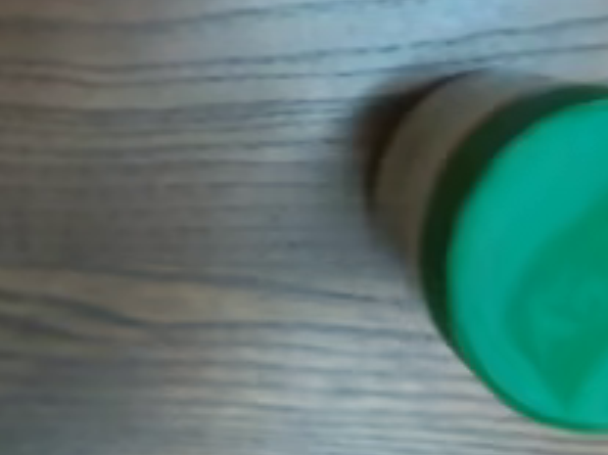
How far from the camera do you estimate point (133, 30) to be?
0.785ft

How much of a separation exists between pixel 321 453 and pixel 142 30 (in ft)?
0.398

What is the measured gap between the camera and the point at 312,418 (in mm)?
264

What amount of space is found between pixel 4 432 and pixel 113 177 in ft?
0.236

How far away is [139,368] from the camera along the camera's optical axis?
25.7 cm

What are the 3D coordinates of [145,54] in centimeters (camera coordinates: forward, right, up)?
(24.1, -3.8, 4.2)

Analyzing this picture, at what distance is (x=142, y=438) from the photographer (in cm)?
26.1

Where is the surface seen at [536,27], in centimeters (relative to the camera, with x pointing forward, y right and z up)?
(24.7, 6.2, 5.3)

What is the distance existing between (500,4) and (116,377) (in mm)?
139

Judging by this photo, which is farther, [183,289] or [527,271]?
[183,289]

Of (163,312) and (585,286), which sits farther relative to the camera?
(163,312)

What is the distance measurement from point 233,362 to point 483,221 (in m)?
0.109

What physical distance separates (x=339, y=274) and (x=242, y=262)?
0.026 m

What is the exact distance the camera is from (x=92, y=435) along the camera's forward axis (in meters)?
0.260

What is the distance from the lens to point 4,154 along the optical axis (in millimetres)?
243

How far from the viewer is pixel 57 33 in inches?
9.37

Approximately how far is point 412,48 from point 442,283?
3.55 inches

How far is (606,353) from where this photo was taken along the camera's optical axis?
175mm

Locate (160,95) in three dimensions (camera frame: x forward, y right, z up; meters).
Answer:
(0.243, -0.034, 0.033)

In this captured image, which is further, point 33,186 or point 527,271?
point 33,186

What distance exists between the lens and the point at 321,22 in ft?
0.794
